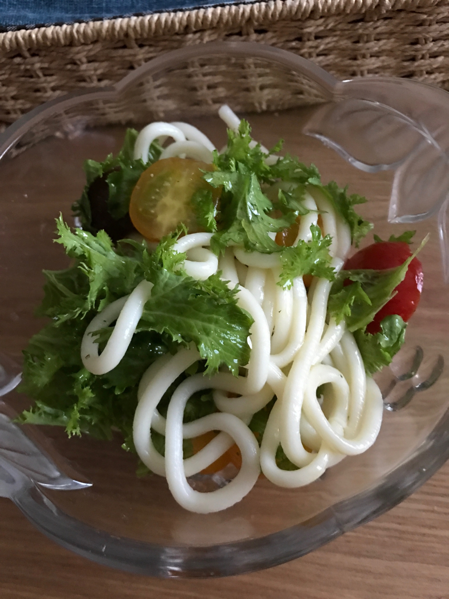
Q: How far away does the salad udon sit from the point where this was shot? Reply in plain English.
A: Along the camera's viewing axis, the salad udon is 9.1 inches out.
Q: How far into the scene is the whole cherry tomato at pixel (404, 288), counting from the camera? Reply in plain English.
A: The distance from the camera to the whole cherry tomato at pixel (404, 288) comes out to 9.9 inches.
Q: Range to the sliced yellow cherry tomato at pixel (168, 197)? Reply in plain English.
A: The range from the camera to the sliced yellow cherry tomato at pixel (168, 197) is 9.9 inches.
